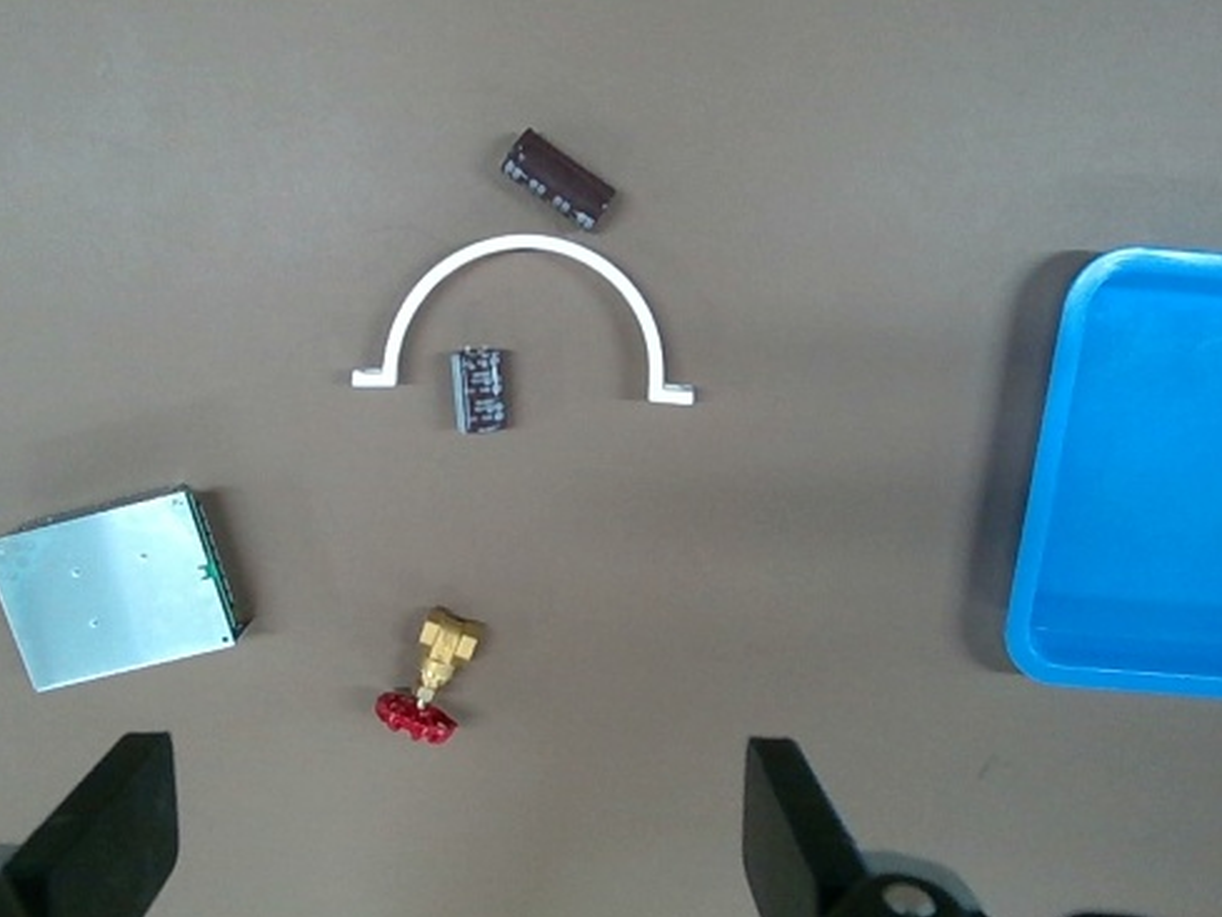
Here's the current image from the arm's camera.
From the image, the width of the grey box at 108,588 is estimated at 13.3 cm.
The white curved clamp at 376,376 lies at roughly 56.0 cm from the camera.
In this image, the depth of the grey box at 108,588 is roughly 57.2 cm.
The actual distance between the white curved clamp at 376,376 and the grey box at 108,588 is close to 20.4 cm.
